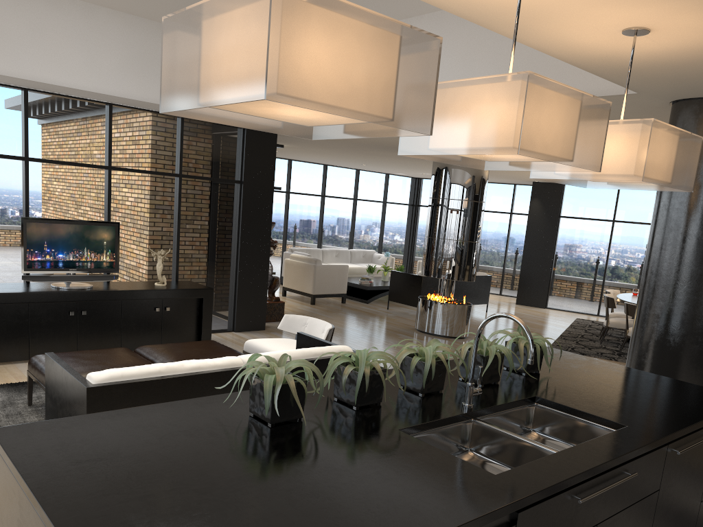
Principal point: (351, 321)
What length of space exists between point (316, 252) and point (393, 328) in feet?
15.0

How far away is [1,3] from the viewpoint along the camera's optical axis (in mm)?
5437

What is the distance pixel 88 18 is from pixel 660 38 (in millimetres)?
5314

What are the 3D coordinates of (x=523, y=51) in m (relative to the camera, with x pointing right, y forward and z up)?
(1.31, 4.63, 2.06)

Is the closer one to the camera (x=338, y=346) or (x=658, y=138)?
(x=658, y=138)

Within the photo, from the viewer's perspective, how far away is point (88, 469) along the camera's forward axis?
1.65 metres

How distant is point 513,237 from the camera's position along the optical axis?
48.8 ft

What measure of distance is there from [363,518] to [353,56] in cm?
113

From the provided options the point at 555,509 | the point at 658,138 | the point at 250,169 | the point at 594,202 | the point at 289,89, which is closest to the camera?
the point at 289,89

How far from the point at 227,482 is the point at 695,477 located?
2.14 m

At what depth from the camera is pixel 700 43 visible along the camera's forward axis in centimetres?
287

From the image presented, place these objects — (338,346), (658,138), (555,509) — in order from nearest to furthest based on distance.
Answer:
1. (555,509)
2. (658,138)
3. (338,346)

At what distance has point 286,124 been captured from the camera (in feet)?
6.49

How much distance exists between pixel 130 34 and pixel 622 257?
1040 centimetres

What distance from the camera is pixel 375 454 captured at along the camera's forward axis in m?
1.92

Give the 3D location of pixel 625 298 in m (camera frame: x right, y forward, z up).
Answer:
(4.43, 9.81, 0.37)

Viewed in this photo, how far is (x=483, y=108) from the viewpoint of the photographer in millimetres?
2022

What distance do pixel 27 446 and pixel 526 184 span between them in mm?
14232

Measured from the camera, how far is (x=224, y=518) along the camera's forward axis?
4.80ft

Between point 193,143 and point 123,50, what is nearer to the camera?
point 123,50

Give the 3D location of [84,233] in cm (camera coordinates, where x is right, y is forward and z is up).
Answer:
(-284, 644, 93)

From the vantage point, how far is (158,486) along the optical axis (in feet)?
5.22

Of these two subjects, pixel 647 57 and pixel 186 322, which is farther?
pixel 186 322
